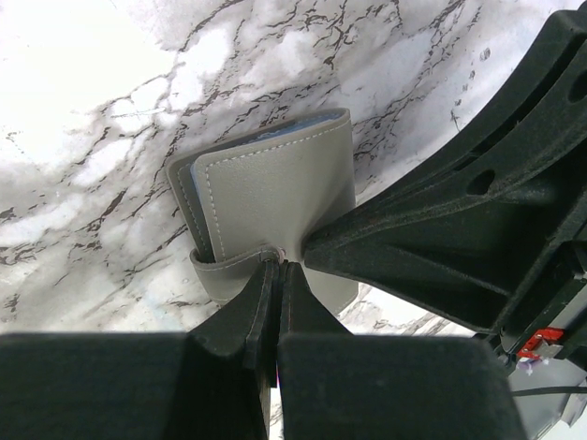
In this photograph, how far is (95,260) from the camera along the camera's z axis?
145 millimetres

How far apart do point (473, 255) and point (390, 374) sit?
11.7 centimetres

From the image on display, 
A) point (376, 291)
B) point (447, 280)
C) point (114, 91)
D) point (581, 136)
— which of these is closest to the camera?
point (581, 136)

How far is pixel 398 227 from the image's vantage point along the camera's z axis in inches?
5.29

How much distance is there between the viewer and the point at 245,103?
148 millimetres

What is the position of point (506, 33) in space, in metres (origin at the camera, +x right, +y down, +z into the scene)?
(0.120, -0.105, 0.204)

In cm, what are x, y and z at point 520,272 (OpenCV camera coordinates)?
(7.5, 1.8, 12.0)

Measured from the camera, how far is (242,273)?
0.151 meters

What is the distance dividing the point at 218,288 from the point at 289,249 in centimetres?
3.4

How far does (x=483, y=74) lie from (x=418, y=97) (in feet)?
0.166

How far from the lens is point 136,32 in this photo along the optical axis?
0.392 feet

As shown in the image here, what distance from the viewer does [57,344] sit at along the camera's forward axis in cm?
3.3

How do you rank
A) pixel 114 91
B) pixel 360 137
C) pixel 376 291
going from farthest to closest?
1. pixel 376 291
2. pixel 360 137
3. pixel 114 91

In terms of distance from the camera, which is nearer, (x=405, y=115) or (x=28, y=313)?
(x=28, y=313)

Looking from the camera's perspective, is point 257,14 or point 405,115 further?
point 405,115

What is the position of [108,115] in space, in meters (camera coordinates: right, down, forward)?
(-0.063, -0.036, 0.126)

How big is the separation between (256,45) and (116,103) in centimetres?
5.5

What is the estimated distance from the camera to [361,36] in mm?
160

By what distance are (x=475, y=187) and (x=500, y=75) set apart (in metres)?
0.147

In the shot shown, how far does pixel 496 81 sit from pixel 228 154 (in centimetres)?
18.0

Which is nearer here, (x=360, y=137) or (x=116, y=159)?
(x=116, y=159)

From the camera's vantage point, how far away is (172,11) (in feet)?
0.401

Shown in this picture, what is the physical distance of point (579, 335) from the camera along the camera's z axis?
114 millimetres
